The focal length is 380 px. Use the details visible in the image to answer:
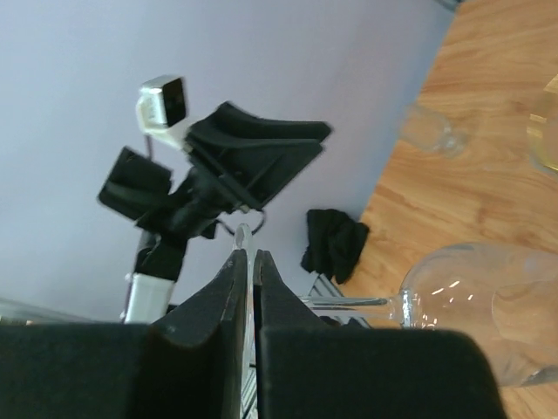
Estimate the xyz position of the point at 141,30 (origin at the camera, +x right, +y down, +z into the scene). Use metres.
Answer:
(-0.276, -0.358, 0.738)

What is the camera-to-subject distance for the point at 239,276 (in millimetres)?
109

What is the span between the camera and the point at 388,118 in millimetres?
924

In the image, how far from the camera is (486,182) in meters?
0.616

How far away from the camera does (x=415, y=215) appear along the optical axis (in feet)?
2.435

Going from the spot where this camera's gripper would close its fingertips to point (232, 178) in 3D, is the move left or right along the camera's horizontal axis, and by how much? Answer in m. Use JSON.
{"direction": "left", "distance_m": 0.034}

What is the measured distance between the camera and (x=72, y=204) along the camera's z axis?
31.20 inches

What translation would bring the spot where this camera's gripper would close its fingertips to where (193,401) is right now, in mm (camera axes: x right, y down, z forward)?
(-1, 8, -98)

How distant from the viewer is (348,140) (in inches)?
36.04

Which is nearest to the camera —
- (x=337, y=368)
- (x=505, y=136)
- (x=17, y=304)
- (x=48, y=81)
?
(x=337, y=368)

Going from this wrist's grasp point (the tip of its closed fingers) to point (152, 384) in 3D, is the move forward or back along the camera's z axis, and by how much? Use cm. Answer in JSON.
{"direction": "back", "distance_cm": 11.4}

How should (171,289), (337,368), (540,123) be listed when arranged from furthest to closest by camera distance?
(540,123)
(171,289)
(337,368)

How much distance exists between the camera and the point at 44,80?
717 millimetres

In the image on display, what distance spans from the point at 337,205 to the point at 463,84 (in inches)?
15.11

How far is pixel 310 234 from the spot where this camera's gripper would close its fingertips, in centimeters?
77.0

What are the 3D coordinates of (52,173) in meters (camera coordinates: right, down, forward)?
(-0.474, -0.076, 0.766)

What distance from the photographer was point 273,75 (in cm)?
82.9

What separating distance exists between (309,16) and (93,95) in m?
0.488

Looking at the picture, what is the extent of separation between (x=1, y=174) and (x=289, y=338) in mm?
912

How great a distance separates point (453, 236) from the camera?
63.7 cm

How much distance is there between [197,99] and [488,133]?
0.566m

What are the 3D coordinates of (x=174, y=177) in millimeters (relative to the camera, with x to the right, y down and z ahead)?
(-233, -71, 831)

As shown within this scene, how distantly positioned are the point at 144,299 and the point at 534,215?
0.545 meters

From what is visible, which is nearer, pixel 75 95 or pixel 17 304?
pixel 75 95

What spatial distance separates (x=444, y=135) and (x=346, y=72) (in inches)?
11.73

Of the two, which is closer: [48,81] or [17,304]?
[48,81]

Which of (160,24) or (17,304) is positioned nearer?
(160,24)
